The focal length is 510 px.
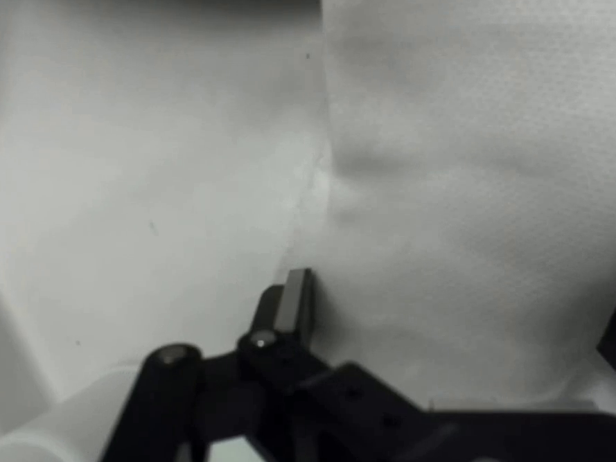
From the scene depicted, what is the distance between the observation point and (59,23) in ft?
0.652

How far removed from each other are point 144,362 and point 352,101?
8.2cm

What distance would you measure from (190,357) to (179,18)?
0.133 m

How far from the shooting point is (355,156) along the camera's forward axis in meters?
0.141

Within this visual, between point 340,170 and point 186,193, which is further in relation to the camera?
point 186,193

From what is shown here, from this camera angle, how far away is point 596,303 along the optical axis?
123 mm

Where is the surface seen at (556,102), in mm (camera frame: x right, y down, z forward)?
(53, -28, 105)

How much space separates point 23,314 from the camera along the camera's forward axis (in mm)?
207

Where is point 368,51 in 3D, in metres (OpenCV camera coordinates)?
(0.015, -0.046, 0.128)

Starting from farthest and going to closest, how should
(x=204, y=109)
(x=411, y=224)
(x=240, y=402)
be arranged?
(x=204, y=109), (x=411, y=224), (x=240, y=402)

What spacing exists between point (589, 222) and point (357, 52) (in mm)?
70

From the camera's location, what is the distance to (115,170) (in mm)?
197

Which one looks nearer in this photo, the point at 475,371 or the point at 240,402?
the point at 240,402

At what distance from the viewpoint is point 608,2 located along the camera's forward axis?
96 mm

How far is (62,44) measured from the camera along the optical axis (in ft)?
0.653

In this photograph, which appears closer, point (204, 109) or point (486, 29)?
point (486, 29)

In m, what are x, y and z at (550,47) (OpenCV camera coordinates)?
(0.051, -0.039, 0.103)

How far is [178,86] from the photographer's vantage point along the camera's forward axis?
0.625ft

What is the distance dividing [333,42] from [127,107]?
96mm

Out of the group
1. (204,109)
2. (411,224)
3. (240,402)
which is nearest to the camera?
(240,402)

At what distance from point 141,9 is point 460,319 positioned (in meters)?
0.158

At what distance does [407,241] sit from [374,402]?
0.189ft

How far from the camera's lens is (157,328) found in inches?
7.69
